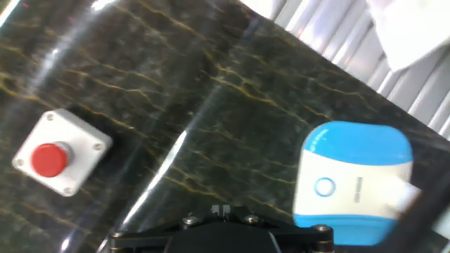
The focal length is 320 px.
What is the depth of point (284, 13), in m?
0.417
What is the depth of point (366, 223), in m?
0.439
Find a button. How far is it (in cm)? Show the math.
Position in the image: (325, 186)
Edge pixels: (314, 186), (335, 186)
Apparent size = 335 − 314 = 21 px
Actual size ≈ 2.7 cm
Distance from the camera = focal length × actual size ÷ apparent size = 320 × 2.7 ÷ 21 = 41.1 cm
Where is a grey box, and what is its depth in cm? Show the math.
Position in the image: (51, 161)
Edge pixels: (41, 182), (83, 121)
Apparent size = √((83 − 41)² + (182 − 121)²) = 74 px
Actual size ≈ 7.9 cm
Distance from the camera = focal length × actual size ÷ apparent size = 320 × 7.9 ÷ 74 = 34.2 cm
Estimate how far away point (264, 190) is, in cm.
44.5
